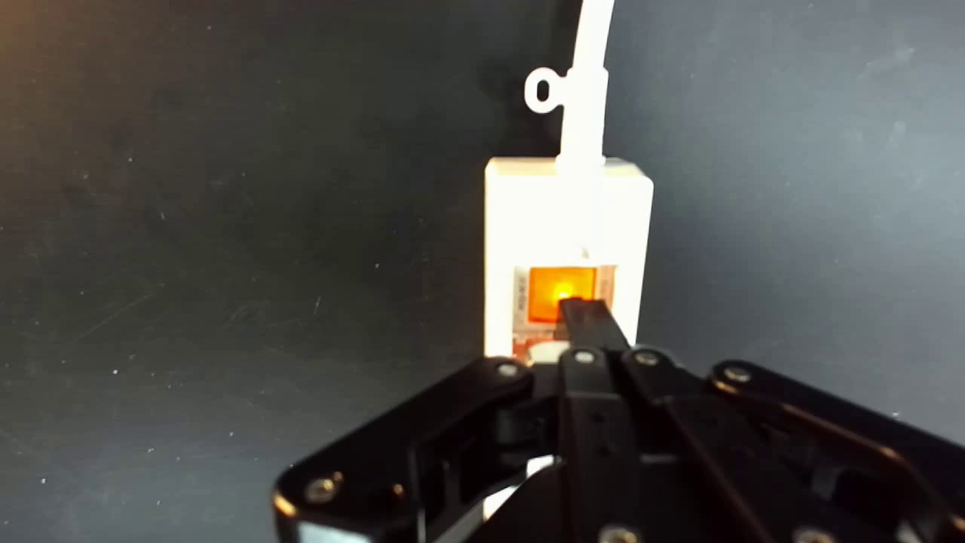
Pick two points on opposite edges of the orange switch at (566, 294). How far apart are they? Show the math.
Actual span ≈ 2.1 cm
Opposite edges: (529, 293), (593, 295)
Apparent span = √((593 - 529)² + (295 - 293)²) = 64 px
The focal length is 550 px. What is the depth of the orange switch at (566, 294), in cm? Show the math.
Depth = focal length · actual span / apparent span = 550 · 2.1 / 64 = 18.0 cm
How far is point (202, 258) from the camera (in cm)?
21.2
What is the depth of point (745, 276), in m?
0.21
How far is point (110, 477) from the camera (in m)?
0.25
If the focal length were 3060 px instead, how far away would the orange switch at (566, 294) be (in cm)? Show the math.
Depth = focal length · actual span / apparent span = 3060 · 2.1 / 64 = 100.4 cm
